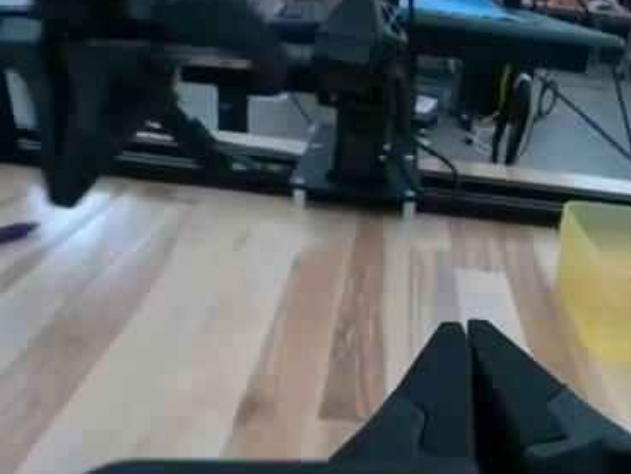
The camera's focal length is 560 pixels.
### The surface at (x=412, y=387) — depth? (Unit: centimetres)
7.4 cm

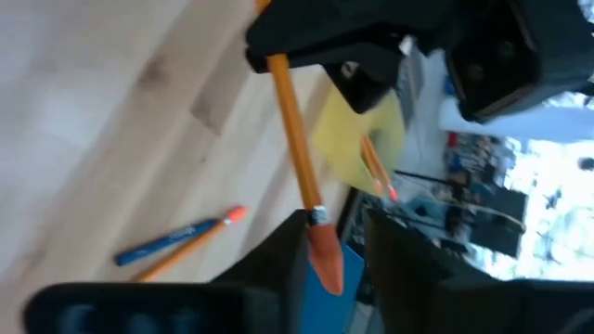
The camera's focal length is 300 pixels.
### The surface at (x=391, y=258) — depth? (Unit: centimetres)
7.9 cm

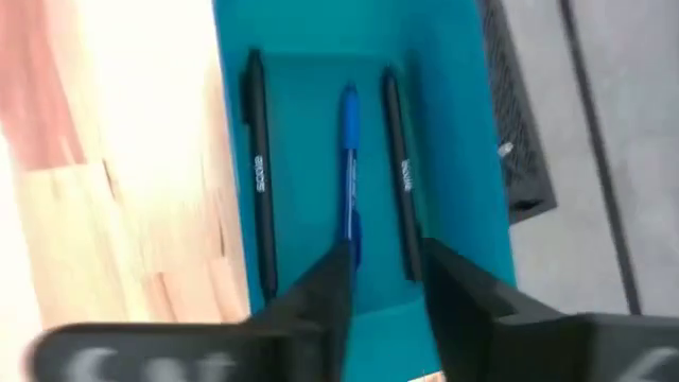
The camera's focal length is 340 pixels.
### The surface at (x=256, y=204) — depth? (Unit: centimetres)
18.7 cm

